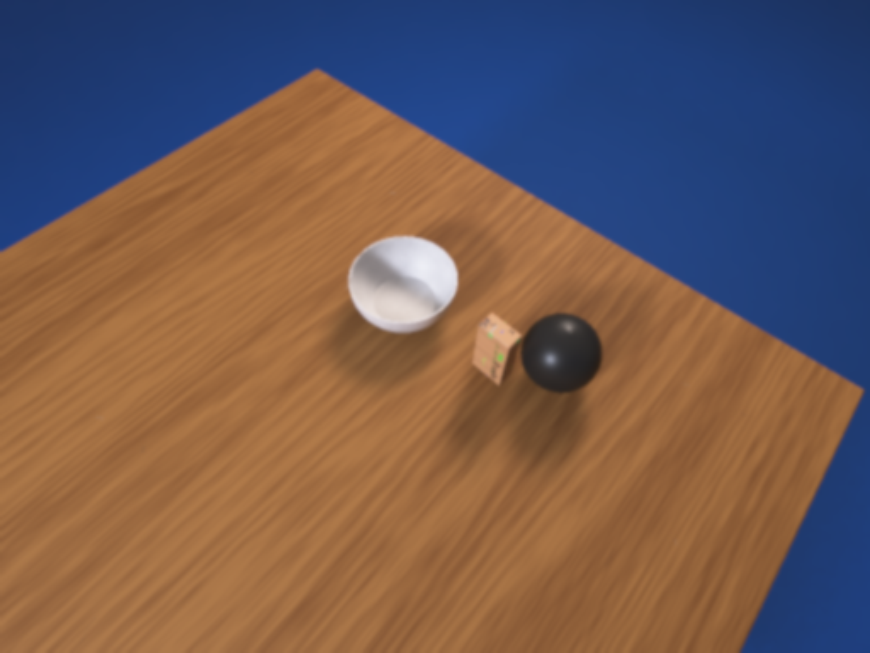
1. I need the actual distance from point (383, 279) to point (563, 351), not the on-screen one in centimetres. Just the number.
19
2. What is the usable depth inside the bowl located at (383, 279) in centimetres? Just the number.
4
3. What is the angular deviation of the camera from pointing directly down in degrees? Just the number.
32
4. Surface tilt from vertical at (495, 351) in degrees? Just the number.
0
